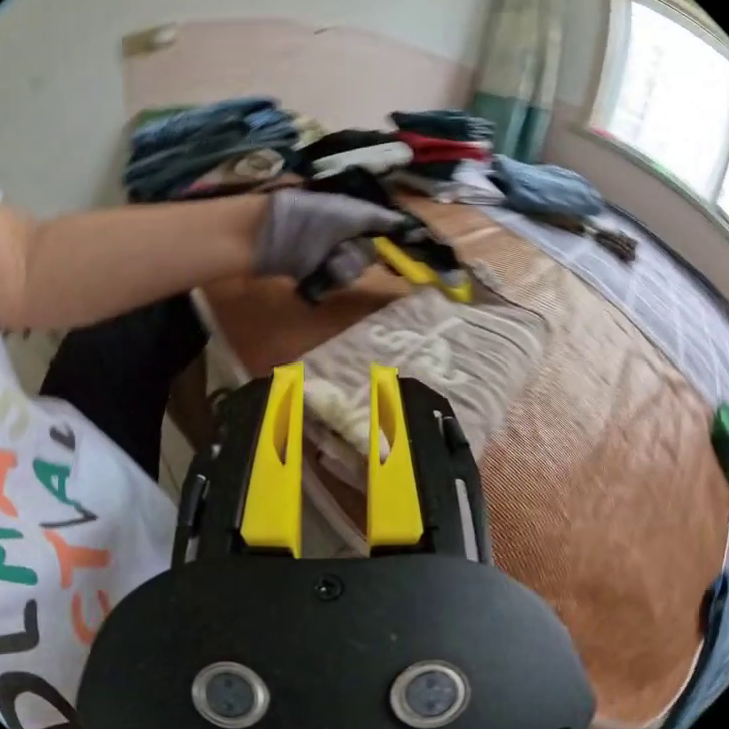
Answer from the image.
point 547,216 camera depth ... 0.723 metres
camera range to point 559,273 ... 0.534 metres
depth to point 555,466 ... 0.258 metres
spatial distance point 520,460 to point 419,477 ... 0.248 metres
